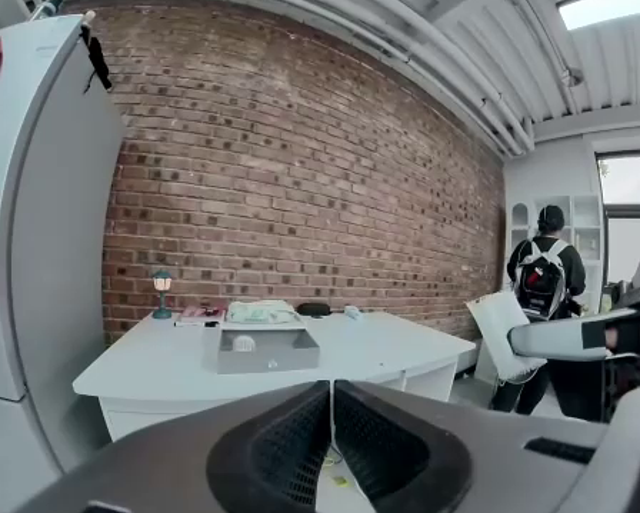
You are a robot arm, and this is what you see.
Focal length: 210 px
So how far away from us is point (342, 95) in this picture? Answer in mm. Just the number. -> 1171
From the camera, how far is point (365, 226)? Answer in mm. Just the number. -> 1226
Distance of point (333, 335) from the lens? Answer in mm. Just the number. -> 749
Need to know the nearer one: point (505, 322) or point (459, 159). -> point (505, 322)
Checking: how far is point (466, 363) from my camera right now? Answer in mm. Just the number. -> 1719
